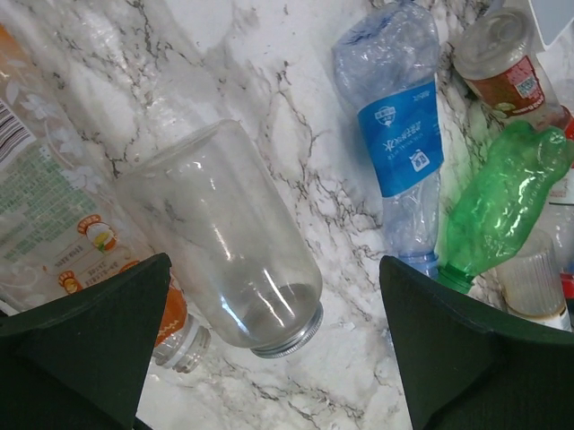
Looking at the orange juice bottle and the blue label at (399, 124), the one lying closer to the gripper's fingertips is the orange juice bottle.
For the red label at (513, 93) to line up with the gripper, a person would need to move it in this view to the left.
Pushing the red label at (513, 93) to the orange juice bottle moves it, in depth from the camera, closer
